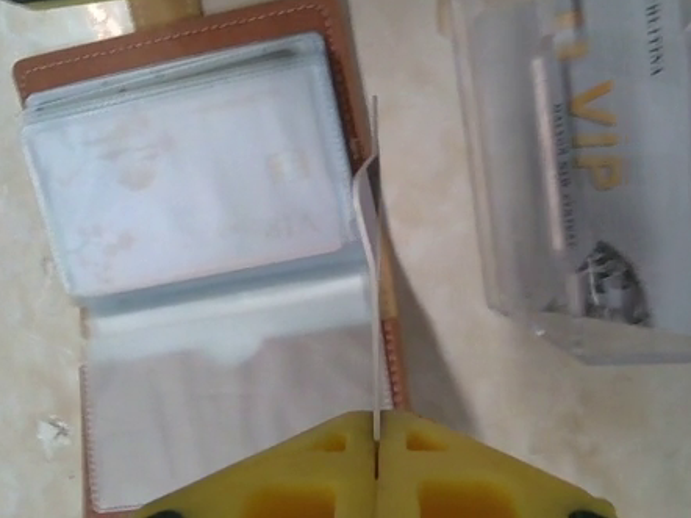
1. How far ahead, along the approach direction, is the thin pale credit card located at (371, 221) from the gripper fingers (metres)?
Still 0.099 metres.
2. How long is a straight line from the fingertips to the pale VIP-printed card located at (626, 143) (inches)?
About 3.8 inches from the pale VIP-printed card located at (626, 143).
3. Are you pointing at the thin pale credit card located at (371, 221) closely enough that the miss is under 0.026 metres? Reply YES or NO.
YES
